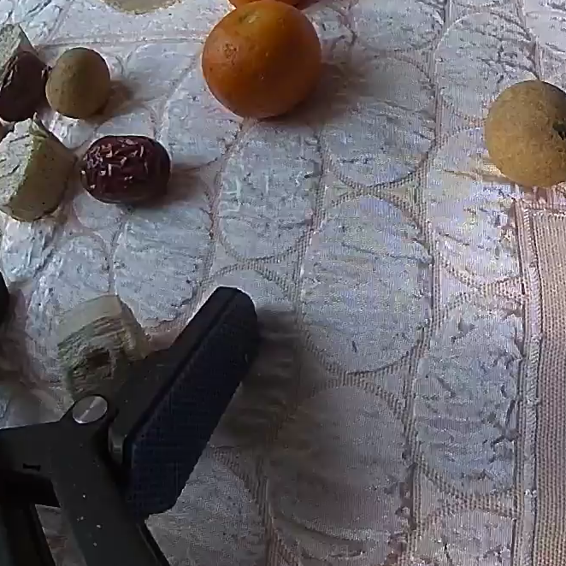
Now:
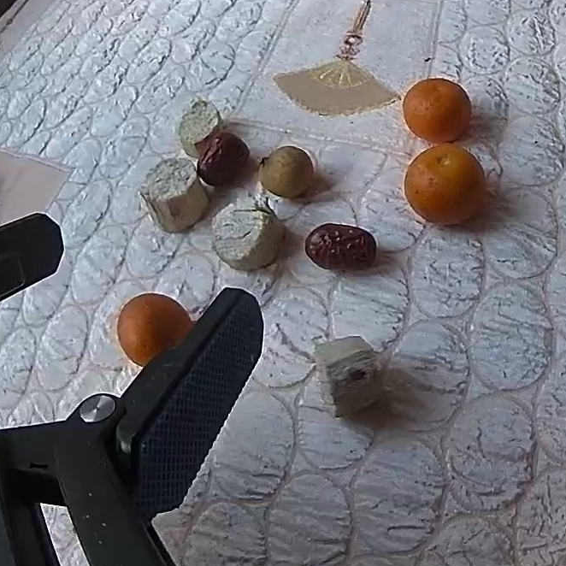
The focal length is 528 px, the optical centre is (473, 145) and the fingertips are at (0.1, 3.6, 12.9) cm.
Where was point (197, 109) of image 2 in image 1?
[3, 35]
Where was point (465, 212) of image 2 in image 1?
[288, 92]
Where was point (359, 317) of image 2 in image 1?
[145, 269]
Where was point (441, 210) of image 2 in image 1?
[248, 91]
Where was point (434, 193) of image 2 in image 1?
[233, 65]
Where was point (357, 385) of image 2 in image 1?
[100, 374]
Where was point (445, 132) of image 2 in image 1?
out of view
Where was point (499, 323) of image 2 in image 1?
[344, 260]
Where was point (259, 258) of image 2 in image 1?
[36, 201]
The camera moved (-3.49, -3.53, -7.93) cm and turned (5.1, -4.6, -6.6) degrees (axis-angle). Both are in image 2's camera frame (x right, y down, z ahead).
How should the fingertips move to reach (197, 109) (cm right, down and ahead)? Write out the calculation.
Match in image 1: (3, 35)
Lens distortion: too large to triangulate
Depth ≈ 25.6 cm
Right of the camera ≈ -14.8 cm
Down from the camera ≈ -1.9 cm
Offset = (right, down, depth) − fingertips = (-14.8, -1.9, 25.6) − (0.1, 3.6, 12.9) = (-14.9, -5.5, 12.7) cm
Is that point where the fingertips would close? no
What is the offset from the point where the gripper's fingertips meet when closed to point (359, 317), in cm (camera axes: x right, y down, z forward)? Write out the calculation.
Match in image 1: (145, 269)
Lens distortion: too large to triangulate
Depth ≈ 19.9 cm
Right of the camera ≈ -4.5 cm
Down from the camera ≈ 6.8 cm
Offset = (right, down, depth) − fingertips = (-4.5, 6.8, 19.9) − (0.1, 3.6, 12.9) = (-4.6, 3.2, 7.0) cm
Is that point where the fingertips would close? no
